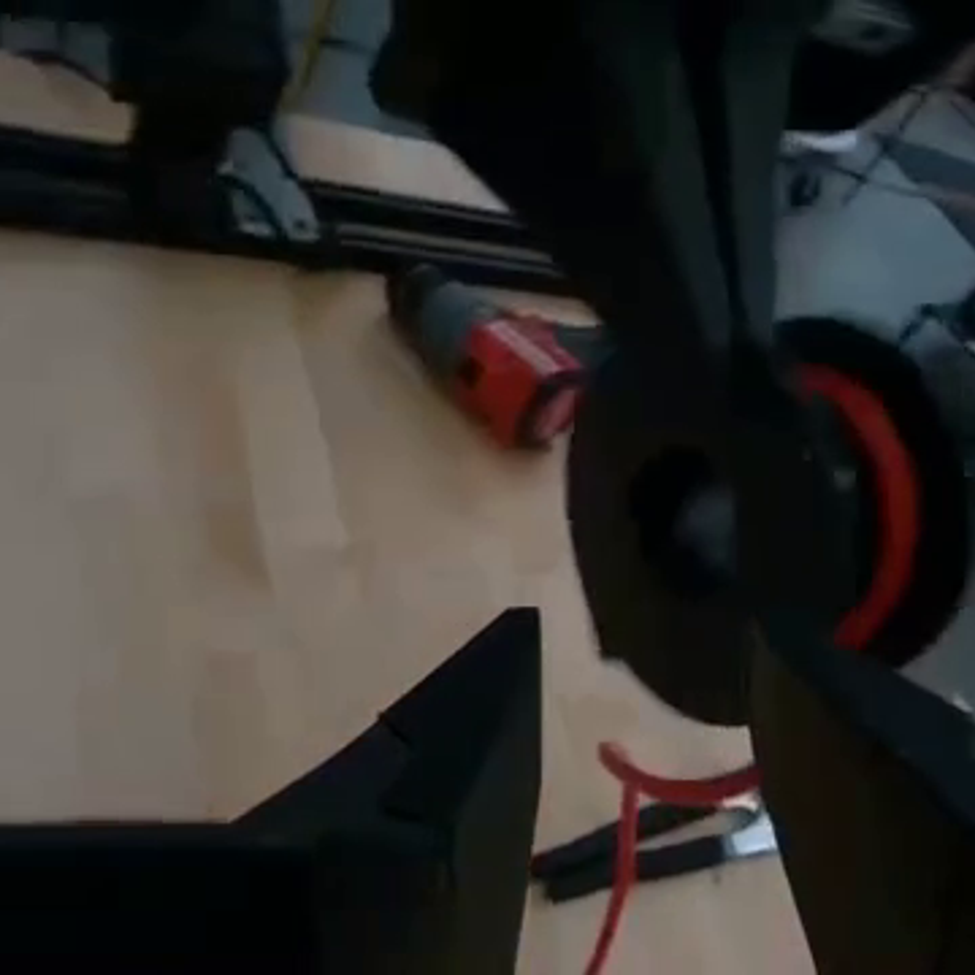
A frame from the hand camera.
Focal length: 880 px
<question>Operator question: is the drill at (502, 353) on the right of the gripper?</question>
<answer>nope</answer>
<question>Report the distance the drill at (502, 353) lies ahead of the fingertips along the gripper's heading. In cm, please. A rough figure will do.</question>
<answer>42 centimeters</answer>
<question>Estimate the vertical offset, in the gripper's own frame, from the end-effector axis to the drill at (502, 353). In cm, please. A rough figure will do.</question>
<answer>5 centimeters down</answer>
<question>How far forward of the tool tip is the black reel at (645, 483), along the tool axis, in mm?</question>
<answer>49 millimeters</answer>
